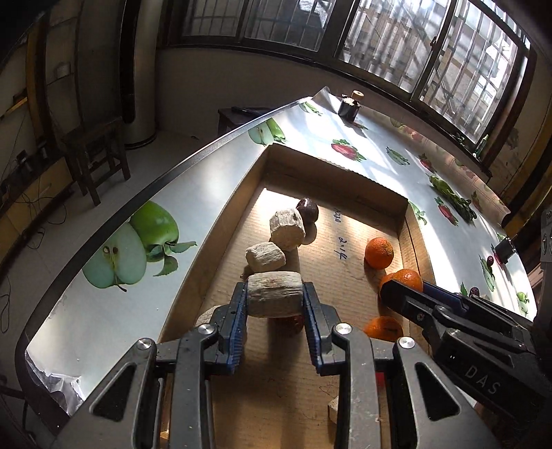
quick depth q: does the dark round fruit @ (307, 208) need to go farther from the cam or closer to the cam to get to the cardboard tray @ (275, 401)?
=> Closer
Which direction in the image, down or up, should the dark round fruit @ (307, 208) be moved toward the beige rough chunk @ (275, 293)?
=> Down
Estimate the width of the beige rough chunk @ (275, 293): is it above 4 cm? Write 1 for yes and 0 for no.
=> 0
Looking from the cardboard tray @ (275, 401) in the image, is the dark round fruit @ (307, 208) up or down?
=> Up
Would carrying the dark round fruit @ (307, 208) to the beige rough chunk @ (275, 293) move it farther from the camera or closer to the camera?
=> Closer
